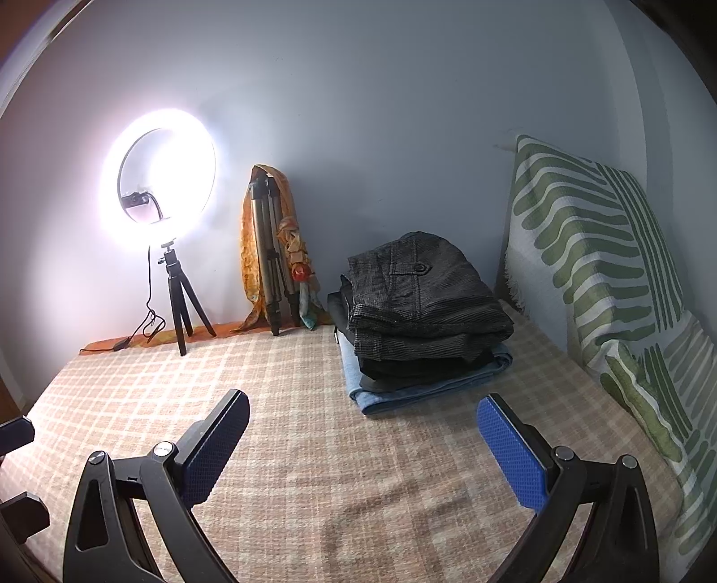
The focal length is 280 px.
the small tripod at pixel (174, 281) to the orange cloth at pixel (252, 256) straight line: 0.166 meters
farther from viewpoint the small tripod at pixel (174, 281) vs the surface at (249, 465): the small tripod at pixel (174, 281)
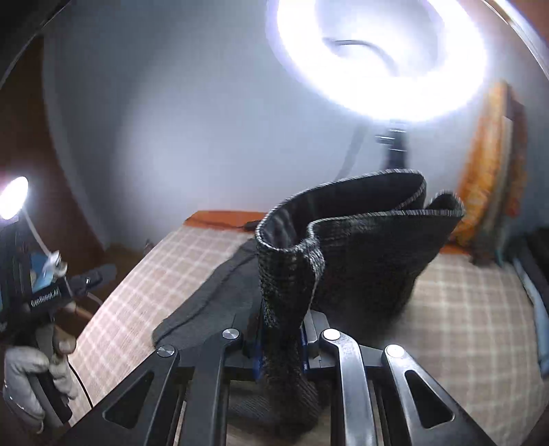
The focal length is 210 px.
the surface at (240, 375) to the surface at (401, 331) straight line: 0.237 meters
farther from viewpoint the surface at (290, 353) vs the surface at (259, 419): the surface at (259, 419)
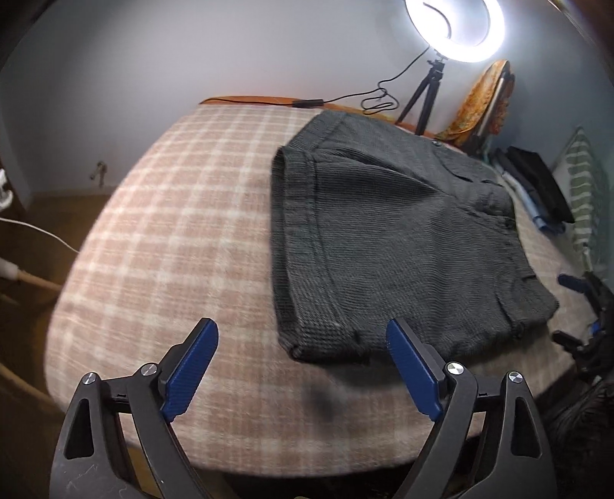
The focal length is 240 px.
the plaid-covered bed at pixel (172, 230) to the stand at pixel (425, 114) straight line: 0.484 meters
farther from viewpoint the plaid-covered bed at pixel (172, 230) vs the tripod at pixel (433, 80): the tripod
